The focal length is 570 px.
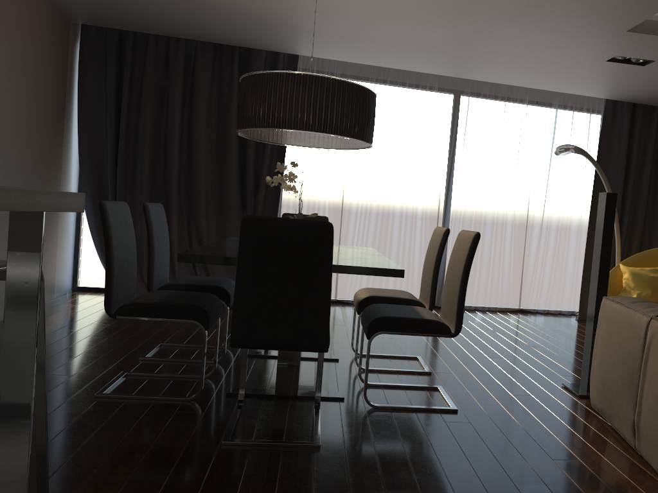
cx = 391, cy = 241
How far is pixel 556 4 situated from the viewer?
3.75 m

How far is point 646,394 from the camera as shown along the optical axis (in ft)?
8.07

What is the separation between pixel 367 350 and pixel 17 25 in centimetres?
351

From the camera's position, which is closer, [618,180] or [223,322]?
[223,322]

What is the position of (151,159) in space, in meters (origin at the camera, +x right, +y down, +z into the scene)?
(-2.31, -0.79, 5.47)

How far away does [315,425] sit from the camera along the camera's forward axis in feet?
8.55

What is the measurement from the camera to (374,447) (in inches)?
96.9

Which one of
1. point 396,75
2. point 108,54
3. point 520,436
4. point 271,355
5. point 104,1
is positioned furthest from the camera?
point 396,75

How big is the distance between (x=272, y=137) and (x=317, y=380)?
4.80 feet

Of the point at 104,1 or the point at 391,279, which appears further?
the point at 391,279

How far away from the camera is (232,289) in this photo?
3647 mm

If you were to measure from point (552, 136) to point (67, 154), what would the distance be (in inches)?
200

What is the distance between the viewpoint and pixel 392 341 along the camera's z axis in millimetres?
4584

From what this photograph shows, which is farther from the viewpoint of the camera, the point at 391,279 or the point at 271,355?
the point at 391,279

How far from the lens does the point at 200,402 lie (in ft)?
9.24

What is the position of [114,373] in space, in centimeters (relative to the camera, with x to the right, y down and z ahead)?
(-155, 74, 316)

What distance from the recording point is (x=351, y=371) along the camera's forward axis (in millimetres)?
3595

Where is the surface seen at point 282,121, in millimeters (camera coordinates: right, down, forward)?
(-571, -631, 2971)

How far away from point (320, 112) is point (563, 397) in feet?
7.24

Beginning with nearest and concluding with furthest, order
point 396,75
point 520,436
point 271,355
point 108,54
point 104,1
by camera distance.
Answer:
point 520,436, point 271,355, point 104,1, point 108,54, point 396,75

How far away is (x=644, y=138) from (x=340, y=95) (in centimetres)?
480

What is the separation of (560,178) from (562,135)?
0.51 meters

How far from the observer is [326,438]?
2514 millimetres
